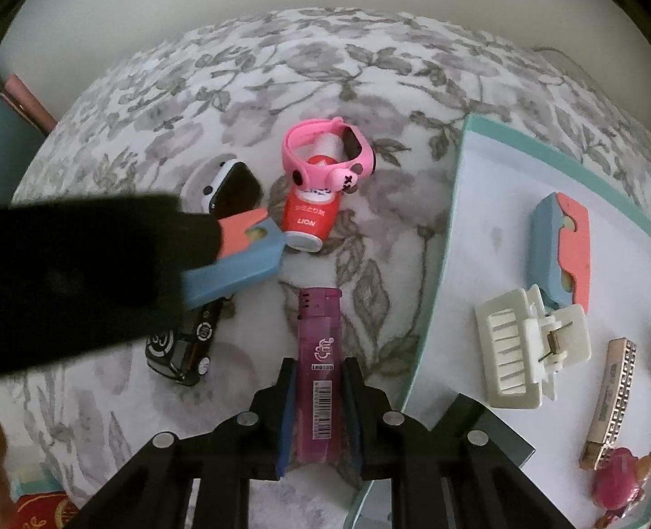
Would you say the spot at (544, 350) is behind the spot at (446, 323), depth-wise, from the camera's view? (Y/N)
N
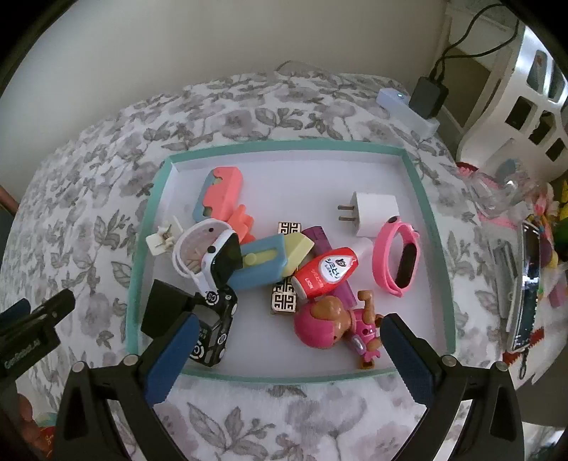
Would you say the spot at (397, 139) is behind the spot at (360, 385), depth-wise, from the camera's view? (Y/N)
Y
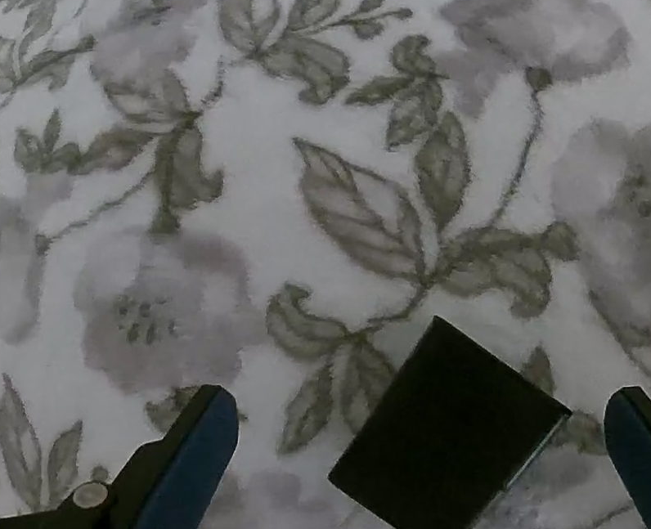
Would you say the spot at (145, 329) is behind the spot at (650, 503), depth-wise, from the camera's view? (Y/N)
Y
